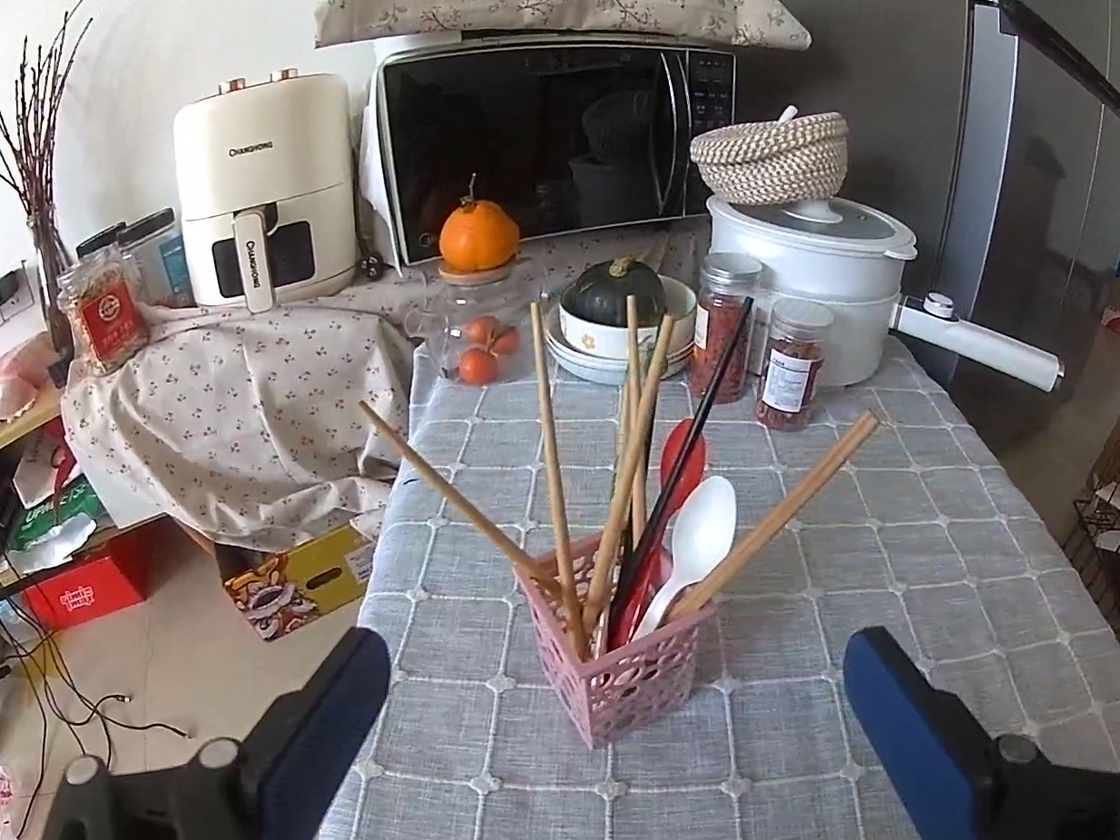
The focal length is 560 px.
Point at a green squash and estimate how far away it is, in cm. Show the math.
Pixel: (601, 293)
Edge pixels: (568, 292), (663, 292)
Span in the image = 663 - 568 = 95 px
Real span: about 10.1 cm
Depth = focal length * real span / span in the image = 560 * 10.1 / 95 = 59.5 cm
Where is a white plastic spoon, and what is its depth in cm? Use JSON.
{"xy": [702, 539], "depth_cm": 26.8}
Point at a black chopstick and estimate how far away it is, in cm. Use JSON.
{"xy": [662, 515], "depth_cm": 27.1}
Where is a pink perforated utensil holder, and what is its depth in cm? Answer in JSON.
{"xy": [636, 683], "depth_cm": 27.4}
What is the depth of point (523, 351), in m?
0.64
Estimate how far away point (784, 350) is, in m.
0.48
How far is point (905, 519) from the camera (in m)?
0.44
